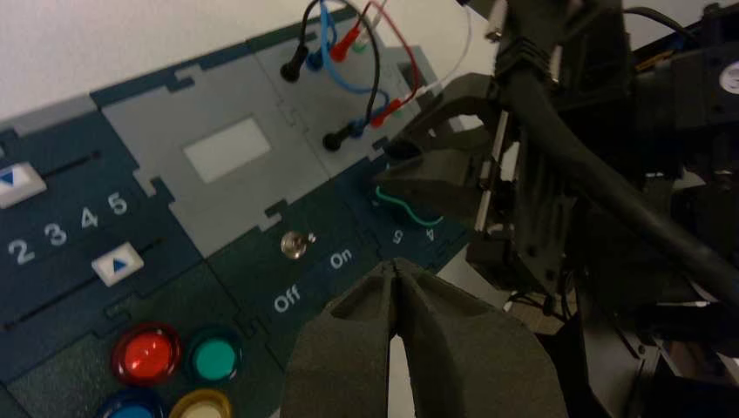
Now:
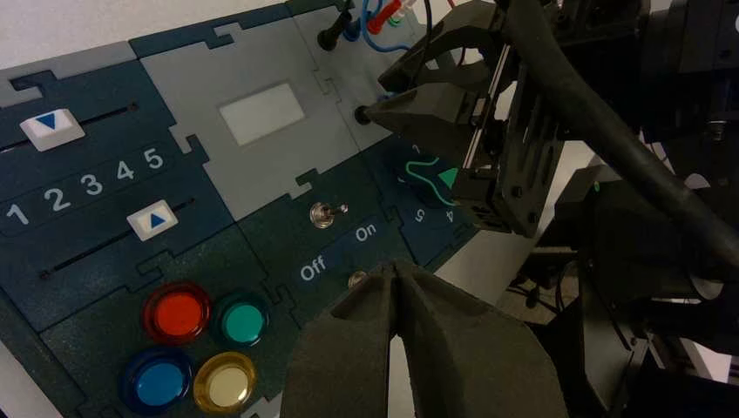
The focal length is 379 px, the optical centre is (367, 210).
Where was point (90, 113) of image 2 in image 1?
[51, 166]
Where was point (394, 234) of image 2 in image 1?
[371, 258]
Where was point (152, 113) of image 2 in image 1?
[115, 160]
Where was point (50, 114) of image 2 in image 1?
[11, 172]
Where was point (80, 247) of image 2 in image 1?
[46, 297]
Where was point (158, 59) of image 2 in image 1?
[119, 107]
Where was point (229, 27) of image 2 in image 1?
[189, 69]
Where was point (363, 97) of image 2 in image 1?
[331, 125]
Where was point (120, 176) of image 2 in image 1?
[84, 224]
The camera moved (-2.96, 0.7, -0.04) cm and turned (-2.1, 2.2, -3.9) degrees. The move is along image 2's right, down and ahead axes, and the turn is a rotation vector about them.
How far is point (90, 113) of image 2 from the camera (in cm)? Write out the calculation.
In image 1: (51, 166)
Lens distortion: small
With the camera's turn undone = (51, 166) rotated by (2.1, -2.2, 3.9) degrees = (28, 127)
Parallax in x = 28 - 90 = -62 px
Pixels from centre = 28 - 367 = -339 px
Depth = (focal length * move right - pixels from centre * move ahead) / parallax = (379 * (-2.96) - (-339) * (-0.04)) / (-62) = (-1121.84 - 13.56) / (-62) = -1135.4 / (-62) = 18.3 cm
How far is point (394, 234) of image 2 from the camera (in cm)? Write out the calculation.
In image 1: (371, 258)
Lens distortion: small
With the camera's turn undone = (371, 258) rotated by (2.1, -2.2, 3.9) degrees = (354, 244)
Parallax in x = 354 - 394 = -40 px
Pixels from centre = 354 - 367 = -13 px
Depth = (focal length * move right - pixels from centre * move ahead) / parallax = (379 * (-2.96) - (-13) * (-0.04)) / (-40) = (-1121.84 - 0.52) / (-40) = -1122.36 / (-40) = 28.1 cm
